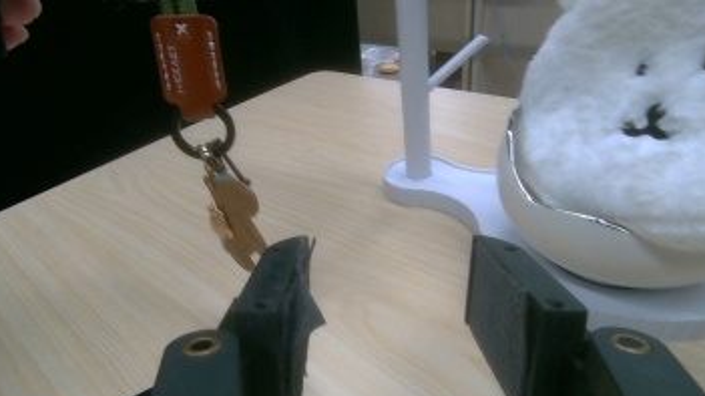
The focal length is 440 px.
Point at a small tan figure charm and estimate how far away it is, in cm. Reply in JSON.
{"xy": [233, 208], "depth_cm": 19.6}
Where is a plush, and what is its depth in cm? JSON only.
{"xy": [645, 139], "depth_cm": 18.1}
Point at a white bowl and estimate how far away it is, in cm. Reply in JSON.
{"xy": [587, 244], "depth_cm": 19.9}
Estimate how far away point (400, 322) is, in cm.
25.0
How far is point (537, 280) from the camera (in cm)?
8.0
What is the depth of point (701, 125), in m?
0.17
